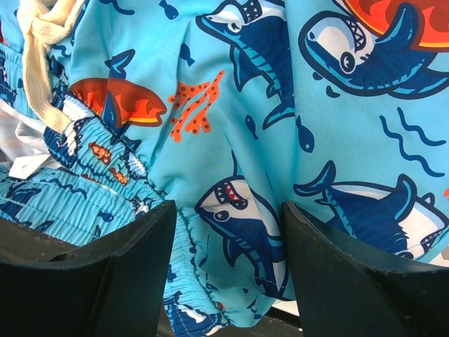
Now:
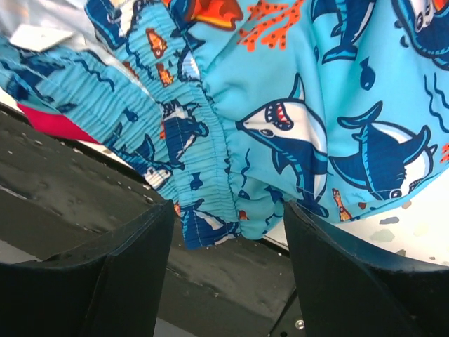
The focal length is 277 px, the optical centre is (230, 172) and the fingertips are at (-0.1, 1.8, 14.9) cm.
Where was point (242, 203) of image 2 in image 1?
[215, 294]
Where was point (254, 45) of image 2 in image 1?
[180, 135]
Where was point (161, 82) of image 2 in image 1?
[120, 182]
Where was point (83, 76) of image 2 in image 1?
[57, 192]
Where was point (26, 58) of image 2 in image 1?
[13, 190]
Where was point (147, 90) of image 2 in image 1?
[114, 191]
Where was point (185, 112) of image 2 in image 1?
[146, 206]
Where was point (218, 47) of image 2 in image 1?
[153, 142]
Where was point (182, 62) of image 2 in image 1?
[128, 163]
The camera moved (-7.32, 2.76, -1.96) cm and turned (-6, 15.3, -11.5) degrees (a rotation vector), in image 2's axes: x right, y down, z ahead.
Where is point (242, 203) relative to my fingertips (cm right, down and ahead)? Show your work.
Match in image 1: (215, 294)
Lens distortion: small
Corrected for the turn = (215, 294) rotated by (6, -15.3, 11.5) degrees = (118, 254)
Disparity in x = 118 - 242 = -124 px
Pixels from centre = 118 - 230 = -112 px
Depth = (focal length * move right - pixels from centre * move ahead) / disparity = (277 * (-7.32) - (-112) * (-1.96)) / (-124) = (-2027.64 - 219.52) / (-124) = -2247.16 / (-124) = 18.1 cm
Right of the camera = (x - centre x) * depth / focal length = (242 - 230) * 18.1 / 277 = 0.8 cm
Down from the camera = (y - centre y) * depth / focal length = (203 - 172) * 18.1 / 277 = 2.0 cm
Offset = (right, down, depth) - fingertips = (0.8, 2.0, 18.1) - (-0.1, 1.8, 14.9) = (0.9, 0.2, 3.2) cm
Between the fingers? no
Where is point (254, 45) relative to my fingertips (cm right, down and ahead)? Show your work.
Match in image 1: (180, 135)
Lens distortion: small
Corrected for the turn = (180, 135) rotated by (6, -15.3, 11.5) degrees = (109, 82)
Disparity in x = 109 - 254 = -145 px
Pixels from centre = 109 - 230 = -121 px
Depth = (focal length * move right - pixels from centre * move ahead) / disparity = (277 * (-7.32) - (-121) * (-1.96)) / (-145) = (-2027.64 - 237.16) / (-145) = -2264.8 / (-145) = 15.6 cm
Right of the camera = (x - centre x) * depth / focal length = (254 - 230) * 15.6 / 277 = 1.4 cm
Down from the camera = (y - centre y) * depth / focal length = (45 - 172) * 15.6 / 277 = -7.2 cm
Offset = (right, down, depth) - fingertips = (1.4, -7.2, 15.6) - (-0.1, 1.8, 14.9) = (1.5, -9.0, 0.7) cm
Between the fingers? no
